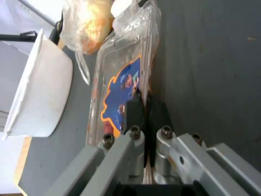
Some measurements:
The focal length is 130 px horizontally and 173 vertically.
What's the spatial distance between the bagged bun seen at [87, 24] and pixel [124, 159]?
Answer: about 23.2 cm
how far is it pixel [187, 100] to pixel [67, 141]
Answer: about 24.4 cm
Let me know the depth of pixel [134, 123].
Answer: about 10.2 cm
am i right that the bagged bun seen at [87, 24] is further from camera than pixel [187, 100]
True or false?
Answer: true
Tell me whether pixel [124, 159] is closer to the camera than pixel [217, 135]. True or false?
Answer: true
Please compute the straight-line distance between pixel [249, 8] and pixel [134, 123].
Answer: about 11.5 cm
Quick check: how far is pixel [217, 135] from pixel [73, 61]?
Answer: about 37.2 cm
